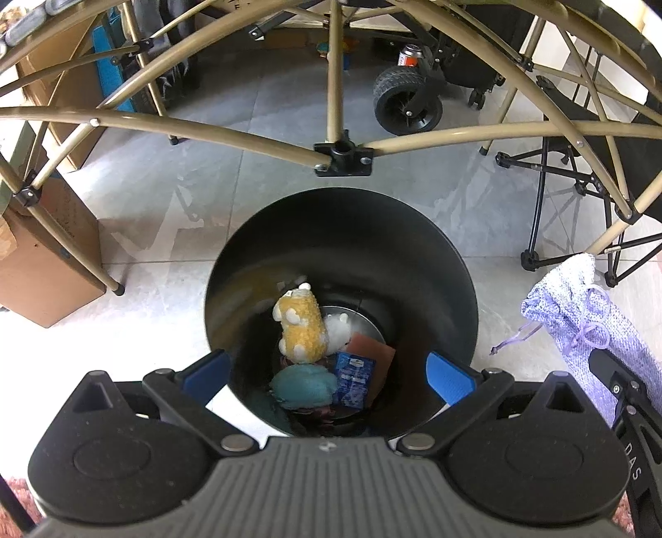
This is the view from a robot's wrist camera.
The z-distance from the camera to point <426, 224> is 264 millimetres.
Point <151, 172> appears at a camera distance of 642 millimetres.
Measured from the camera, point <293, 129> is 706 millimetres away.
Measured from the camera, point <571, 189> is 694 millimetres away.
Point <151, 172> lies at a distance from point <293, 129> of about 373 millimetres.
